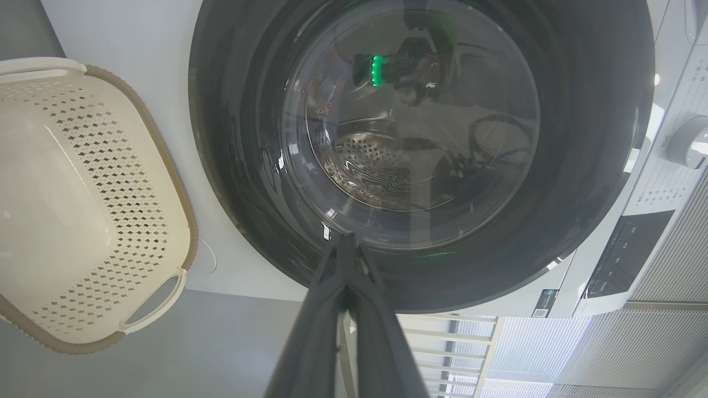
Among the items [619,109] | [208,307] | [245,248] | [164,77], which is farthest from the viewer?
[208,307]

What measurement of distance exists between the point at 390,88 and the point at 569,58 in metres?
0.169

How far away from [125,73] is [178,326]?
479mm

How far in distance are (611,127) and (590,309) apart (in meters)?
0.310

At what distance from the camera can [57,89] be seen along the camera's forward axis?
0.276 meters

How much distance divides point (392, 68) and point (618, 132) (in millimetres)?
225

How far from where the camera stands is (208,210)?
417 millimetres

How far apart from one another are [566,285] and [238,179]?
0.475m

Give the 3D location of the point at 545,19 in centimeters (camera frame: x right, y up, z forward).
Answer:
(17.0, 15.5, 23.0)

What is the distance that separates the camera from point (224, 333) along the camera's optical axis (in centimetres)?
67.9

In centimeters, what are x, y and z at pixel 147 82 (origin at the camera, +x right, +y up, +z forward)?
(-26.0, 13.9, 32.9)

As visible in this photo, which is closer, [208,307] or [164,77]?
[164,77]

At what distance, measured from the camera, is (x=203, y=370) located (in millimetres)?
599

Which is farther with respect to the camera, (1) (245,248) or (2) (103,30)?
(1) (245,248)

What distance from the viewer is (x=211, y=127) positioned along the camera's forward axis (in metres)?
0.303

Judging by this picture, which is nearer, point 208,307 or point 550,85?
point 550,85

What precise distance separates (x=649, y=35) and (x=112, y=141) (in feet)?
1.938

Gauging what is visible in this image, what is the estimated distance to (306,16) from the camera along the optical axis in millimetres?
255

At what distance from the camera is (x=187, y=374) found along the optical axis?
55.5 cm

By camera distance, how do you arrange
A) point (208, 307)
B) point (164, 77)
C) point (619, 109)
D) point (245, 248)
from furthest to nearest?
point (208, 307), point (245, 248), point (164, 77), point (619, 109)

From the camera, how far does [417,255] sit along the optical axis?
363 millimetres

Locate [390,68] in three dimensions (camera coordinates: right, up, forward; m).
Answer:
(0.040, 0.134, 0.288)

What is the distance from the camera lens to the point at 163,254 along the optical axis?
0.402m
